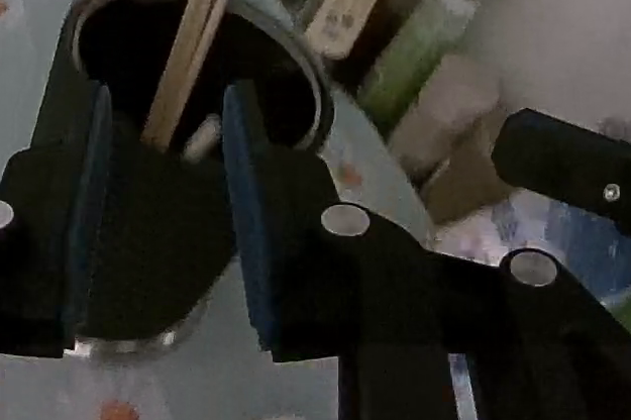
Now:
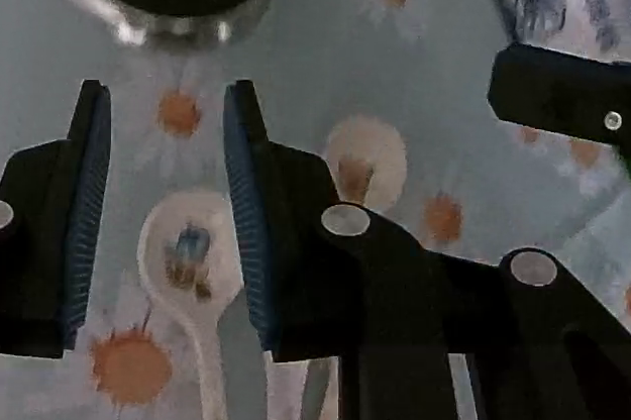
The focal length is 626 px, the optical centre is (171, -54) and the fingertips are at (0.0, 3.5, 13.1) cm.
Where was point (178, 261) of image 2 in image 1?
out of view
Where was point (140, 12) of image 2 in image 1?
[90, 334]
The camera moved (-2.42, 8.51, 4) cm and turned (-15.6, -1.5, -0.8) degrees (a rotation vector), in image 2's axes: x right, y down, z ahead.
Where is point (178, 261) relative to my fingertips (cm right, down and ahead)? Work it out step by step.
Same point in image 1: out of view, so can't triangulate
Depth ≈ 20.3 cm
Right of the camera ≈ 0.2 cm
Down from the camera ≈ 11.2 cm
Offset = (right, down, depth) - fingertips = (0.2, 11.2, 20.3) - (0.0, 3.5, 13.1) = (0.2, 7.7, 7.2) cm
Between the fingers? no
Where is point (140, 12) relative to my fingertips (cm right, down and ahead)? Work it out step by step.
Same point in image 1: (90, 334)
Lens distortion: too large to triangulate
Depth ≈ 25.9 cm
Right of the camera = (x - centre x) * depth / focal length = (140 - 171) * 25.9 / 626 = -1.3 cm
Down from the camera = (y - centre y) * depth / focal length = (12 - (-54)) * 25.9 / 626 = 2.7 cm
Offset = (right, down, depth) - fingertips = (-1.3, 2.7, 25.9) - (0.0, 3.5, 13.1) = (-1.3, -0.8, 12.8) cm
Between the fingers? no
